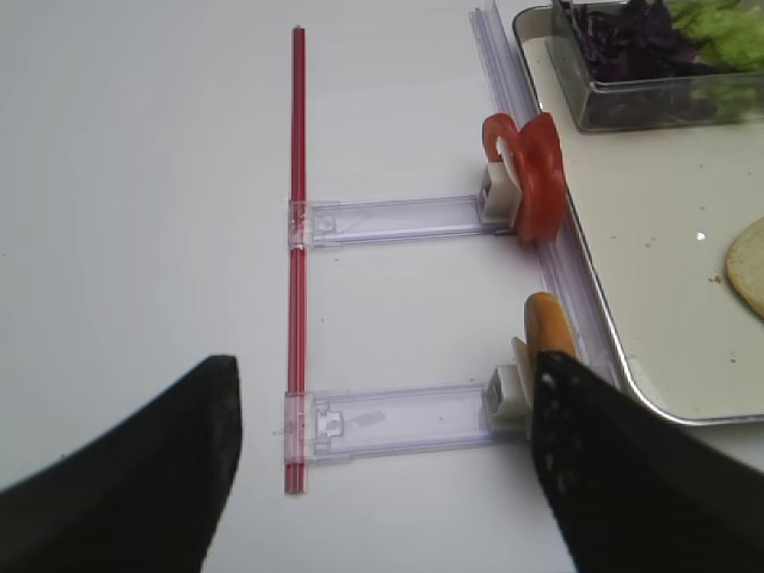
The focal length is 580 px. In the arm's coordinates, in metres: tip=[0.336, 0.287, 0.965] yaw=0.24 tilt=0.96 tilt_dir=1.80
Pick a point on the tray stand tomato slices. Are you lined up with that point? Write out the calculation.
Tray stand tomato slices: at (531, 179)
Spot straight below the gripper: (375, 544)
Offset right in the image ~ 0.093 m
Offset up in the image ~ 0.191 m
Image right, in the arm's axes = (cos(yaw), sin(yaw)) = (cos(0.24), sin(0.24)) = (0.971, 0.238)
Image up, in the arm's axes = (-sin(yaw), cos(yaw)) = (-0.238, 0.971)
Move = offset right * image right + offset up * image up = 0.093 * (0.971, 0.238) + 0.191 * (-0.238, 0.971) = (0.045, 0.208) m
Goal = tip + move = (0.336, 0.287) + (0.045, 0.208) = (0.381, 0.495) m
Length of the move = sqrt(0.045**2 + 0.208**2) = 0.213 m
Lined up (within 0.02 m)? 0.213 >= 0.02, so no
